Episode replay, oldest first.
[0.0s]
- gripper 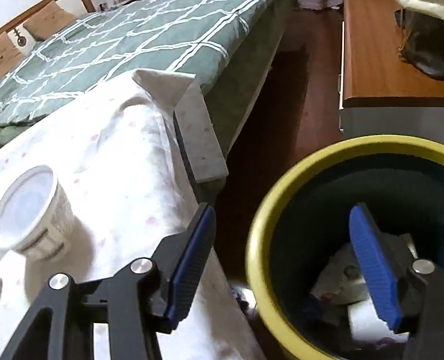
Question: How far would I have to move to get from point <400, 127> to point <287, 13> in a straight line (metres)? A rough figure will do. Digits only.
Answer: 1.51

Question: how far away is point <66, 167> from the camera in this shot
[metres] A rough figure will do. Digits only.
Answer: 0.32

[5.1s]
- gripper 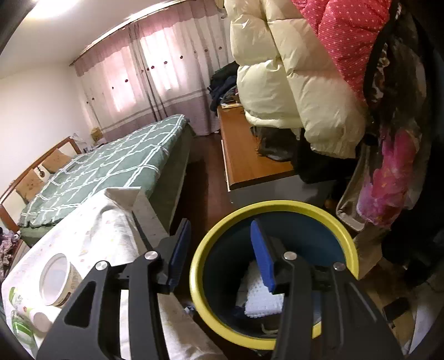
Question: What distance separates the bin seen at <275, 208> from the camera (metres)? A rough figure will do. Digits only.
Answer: 0.28

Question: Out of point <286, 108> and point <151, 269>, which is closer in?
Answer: point <151, 269>

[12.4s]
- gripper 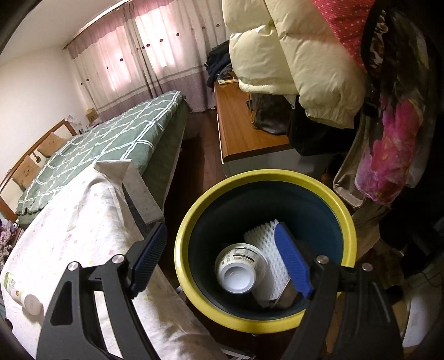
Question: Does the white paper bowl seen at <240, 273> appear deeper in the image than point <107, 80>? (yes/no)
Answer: No.

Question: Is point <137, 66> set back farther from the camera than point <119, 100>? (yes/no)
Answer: No.

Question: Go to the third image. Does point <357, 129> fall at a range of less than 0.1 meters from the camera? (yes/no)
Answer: No.

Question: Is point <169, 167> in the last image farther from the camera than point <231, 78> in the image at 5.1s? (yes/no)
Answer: No.

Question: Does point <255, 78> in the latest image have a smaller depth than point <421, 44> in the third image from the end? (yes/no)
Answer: Yes.

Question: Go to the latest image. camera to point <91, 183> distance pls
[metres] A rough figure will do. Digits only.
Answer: 0.27

